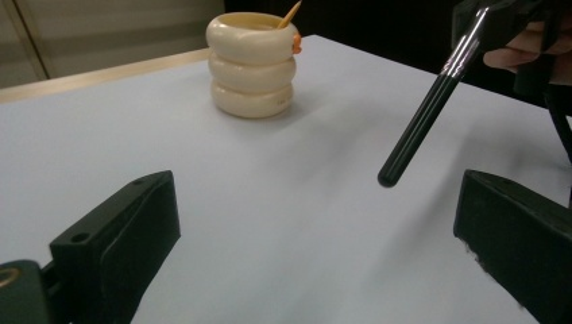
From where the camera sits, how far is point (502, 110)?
430 millimetres

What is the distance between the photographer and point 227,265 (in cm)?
19.7

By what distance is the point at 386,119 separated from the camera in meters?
0.38

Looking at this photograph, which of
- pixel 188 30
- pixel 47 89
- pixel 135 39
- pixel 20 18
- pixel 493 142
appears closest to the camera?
pixel 493 142

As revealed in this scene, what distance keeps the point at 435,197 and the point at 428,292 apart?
0.331 ft

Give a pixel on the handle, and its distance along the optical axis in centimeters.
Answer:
(421, 127), 16.7 centimeters

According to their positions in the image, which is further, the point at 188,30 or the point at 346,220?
the point at 188,30

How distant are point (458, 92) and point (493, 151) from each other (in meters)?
0.17

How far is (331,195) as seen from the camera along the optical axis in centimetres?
25.9

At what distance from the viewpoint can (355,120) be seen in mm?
367

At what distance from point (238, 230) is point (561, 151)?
15.69 inches

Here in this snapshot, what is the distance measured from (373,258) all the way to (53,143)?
30.8 cm

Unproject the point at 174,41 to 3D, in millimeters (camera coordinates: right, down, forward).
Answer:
(-602, -655, 1576)

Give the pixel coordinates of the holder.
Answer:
[251, 64]

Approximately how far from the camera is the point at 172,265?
0.634 feet

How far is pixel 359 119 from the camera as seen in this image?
370 millimetres

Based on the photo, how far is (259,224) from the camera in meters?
0.23

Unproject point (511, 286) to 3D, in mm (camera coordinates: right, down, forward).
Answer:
(49, 27, 63)

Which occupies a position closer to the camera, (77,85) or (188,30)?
(77,85)
